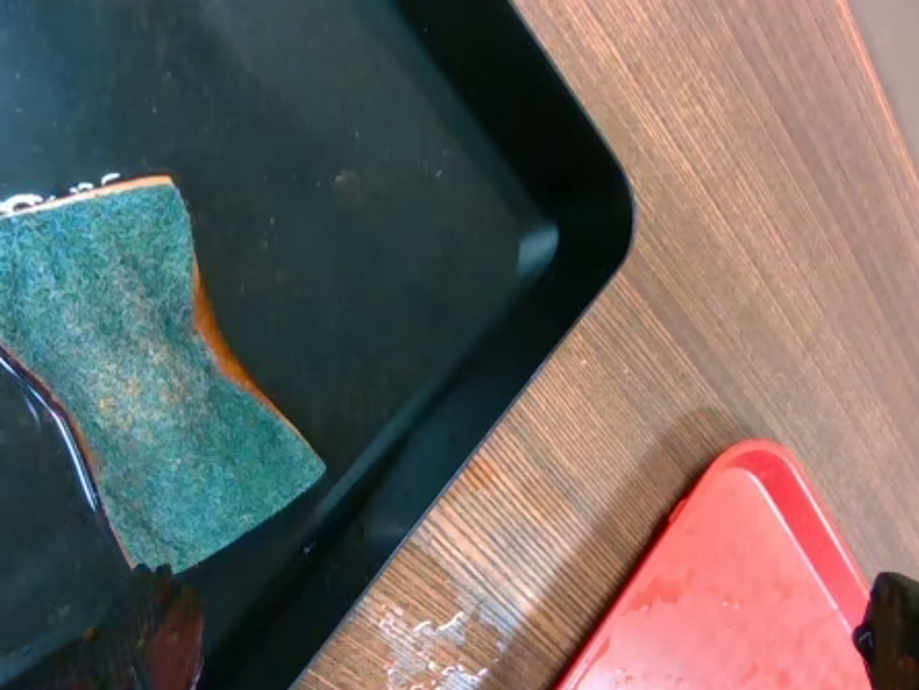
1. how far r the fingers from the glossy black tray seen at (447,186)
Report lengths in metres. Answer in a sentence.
The gap from the gripper tips to the glossy black tray seen at (447,186) is around 0.170 metres.
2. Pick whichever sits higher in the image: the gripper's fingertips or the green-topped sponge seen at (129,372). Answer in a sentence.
In the image, the green-topped sponge seen at (129,372) appears higher than the gripper's fingertips.
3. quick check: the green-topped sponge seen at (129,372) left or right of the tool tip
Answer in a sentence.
The green-topped sponge seen at (129,372) is positioned to the gripper's left.
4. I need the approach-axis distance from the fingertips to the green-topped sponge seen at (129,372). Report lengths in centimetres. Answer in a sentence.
Moving straight along its axis, the tool tip reaches the level of the green-topped sponge seen at (129,372) after 6.8 centimetres.
